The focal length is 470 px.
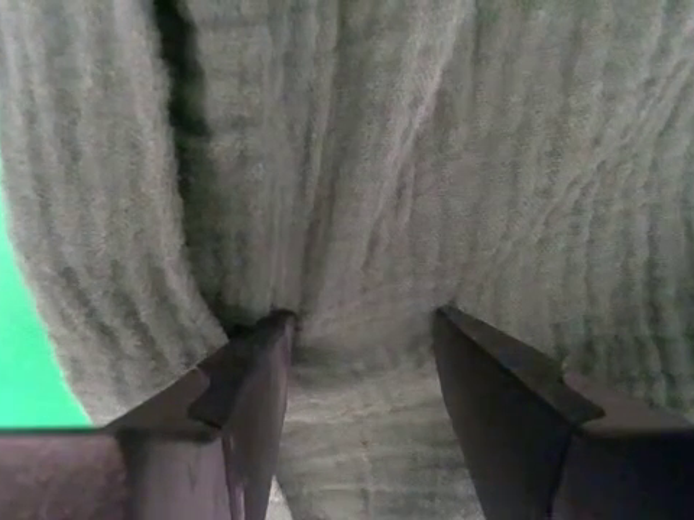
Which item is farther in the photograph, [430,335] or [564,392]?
[430,335]

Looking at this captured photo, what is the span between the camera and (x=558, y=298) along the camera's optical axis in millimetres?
109

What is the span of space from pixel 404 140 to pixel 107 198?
0.195 feet

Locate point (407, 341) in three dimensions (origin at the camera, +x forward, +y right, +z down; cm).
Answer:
(11.4, 1.4, 2.0)

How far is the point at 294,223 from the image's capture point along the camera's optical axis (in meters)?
0.10

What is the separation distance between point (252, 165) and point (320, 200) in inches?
0.62

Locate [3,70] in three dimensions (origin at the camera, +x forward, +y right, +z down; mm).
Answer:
(78, -61, -34)

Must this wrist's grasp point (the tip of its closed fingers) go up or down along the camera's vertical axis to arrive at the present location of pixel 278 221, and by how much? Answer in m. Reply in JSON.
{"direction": "up", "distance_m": 0.027}

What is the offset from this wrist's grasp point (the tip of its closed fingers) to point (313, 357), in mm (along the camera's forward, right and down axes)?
(4, -11, 5)

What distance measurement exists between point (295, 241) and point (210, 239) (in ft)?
0.06

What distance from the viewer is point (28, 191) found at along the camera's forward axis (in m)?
0.09

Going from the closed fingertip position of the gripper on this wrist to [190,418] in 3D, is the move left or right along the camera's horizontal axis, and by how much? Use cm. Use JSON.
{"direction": "left", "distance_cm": 2.3}

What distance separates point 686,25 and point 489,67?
0.110ft

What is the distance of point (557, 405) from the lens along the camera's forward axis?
66mm

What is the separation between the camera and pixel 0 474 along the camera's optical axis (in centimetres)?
3.3

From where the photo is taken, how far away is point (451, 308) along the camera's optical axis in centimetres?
10.8

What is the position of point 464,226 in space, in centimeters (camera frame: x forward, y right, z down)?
(10.2, 2.5, -0.7)

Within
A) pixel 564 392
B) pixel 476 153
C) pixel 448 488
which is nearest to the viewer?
pixel 564 392

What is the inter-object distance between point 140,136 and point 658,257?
11.1cm

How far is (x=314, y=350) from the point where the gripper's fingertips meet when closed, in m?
0.01

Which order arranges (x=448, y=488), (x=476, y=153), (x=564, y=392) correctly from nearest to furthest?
(x=564, y=392) < (x=476, y=153) < (x=448, y=488)

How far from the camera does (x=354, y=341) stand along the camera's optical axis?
112mm

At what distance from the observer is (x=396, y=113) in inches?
3.48

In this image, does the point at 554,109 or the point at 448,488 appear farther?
the point at 448,488

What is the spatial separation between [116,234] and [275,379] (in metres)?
0.04

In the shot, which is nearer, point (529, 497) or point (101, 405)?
point (529, 497)

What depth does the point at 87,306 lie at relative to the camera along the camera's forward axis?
0.10m
